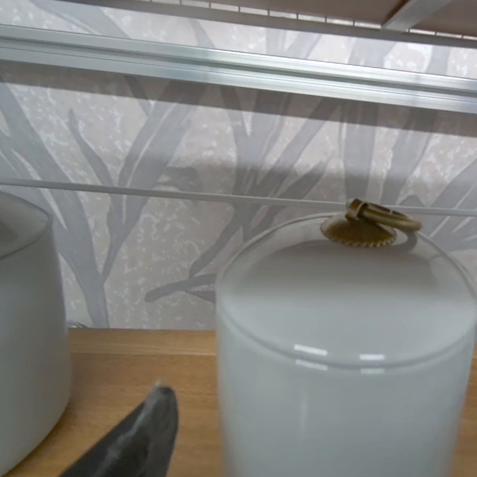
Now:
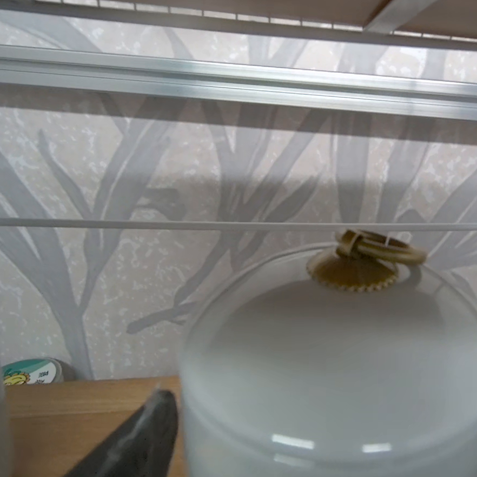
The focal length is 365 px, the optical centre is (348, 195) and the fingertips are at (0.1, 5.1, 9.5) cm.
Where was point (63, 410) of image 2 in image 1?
[107, 350]
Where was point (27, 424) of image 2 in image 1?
[79, 358]
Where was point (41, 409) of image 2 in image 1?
[89, 348]
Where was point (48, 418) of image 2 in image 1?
[96, 355]
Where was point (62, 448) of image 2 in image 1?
[108, 379]
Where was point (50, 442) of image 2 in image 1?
[98, 373]
